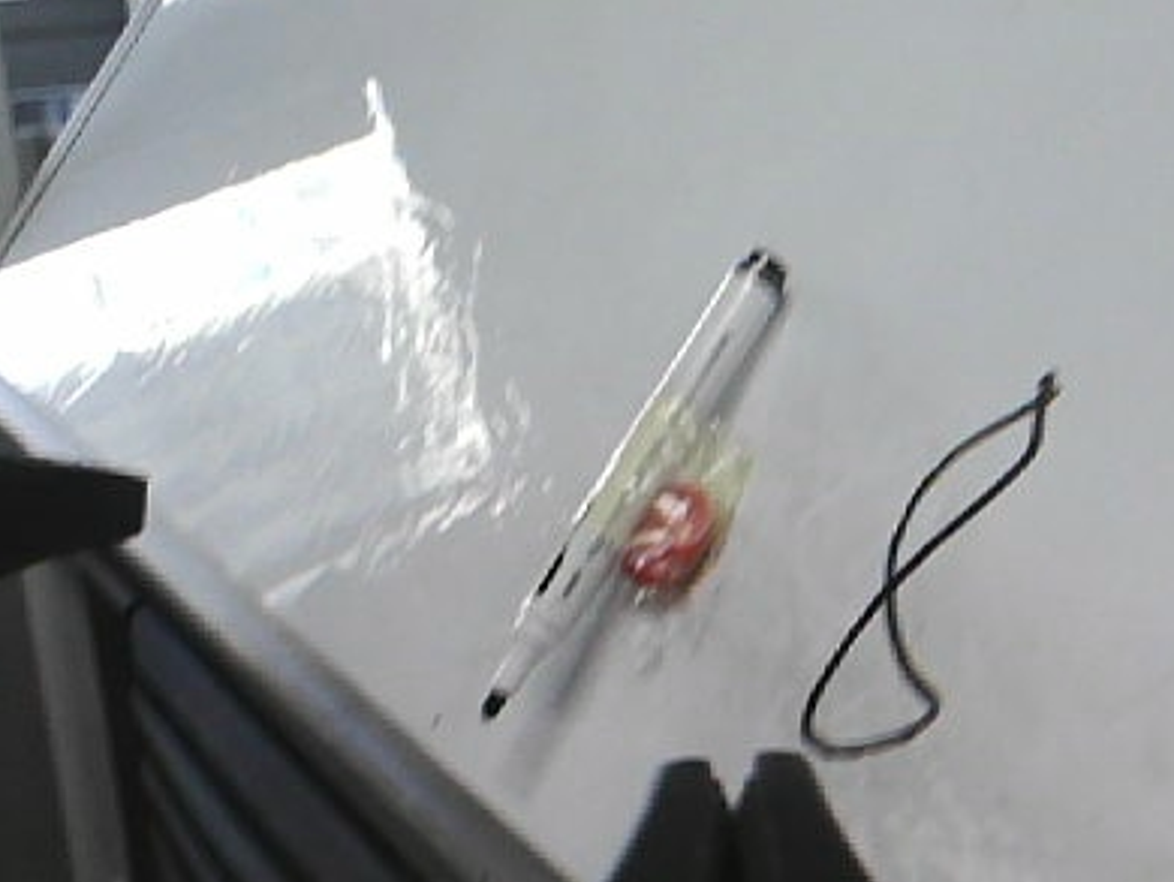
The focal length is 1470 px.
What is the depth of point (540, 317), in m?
0.477
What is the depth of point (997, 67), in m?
0.383
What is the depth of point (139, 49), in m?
0.836
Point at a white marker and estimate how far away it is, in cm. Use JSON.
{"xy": [751, 299], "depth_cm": 39.9}
